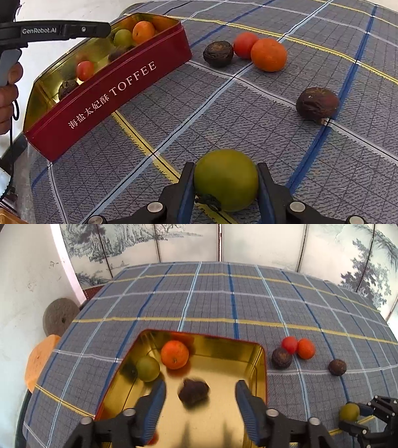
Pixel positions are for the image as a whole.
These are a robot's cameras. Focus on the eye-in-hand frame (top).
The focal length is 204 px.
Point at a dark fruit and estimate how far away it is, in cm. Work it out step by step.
Pixel: (217, 53)
Endpoints: (202, 56), (233, 52)
Size in pixels = √((233 - 202)² + (56 - 52)²) = 31 px
Real size ≈ 3.5 cm
Distance = focal length × real size / size in pixels = 204 × 3.5 / 31 = 23.0 cm
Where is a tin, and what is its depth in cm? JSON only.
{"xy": [117, 90], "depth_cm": 19.9}
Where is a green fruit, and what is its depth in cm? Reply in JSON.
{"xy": [225, 179], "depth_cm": 9.7}
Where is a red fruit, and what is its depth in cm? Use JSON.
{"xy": [244, 44], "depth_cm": 21.2}
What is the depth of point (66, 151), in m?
0.177
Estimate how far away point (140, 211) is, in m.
0.070
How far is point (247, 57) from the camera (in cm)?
22.0
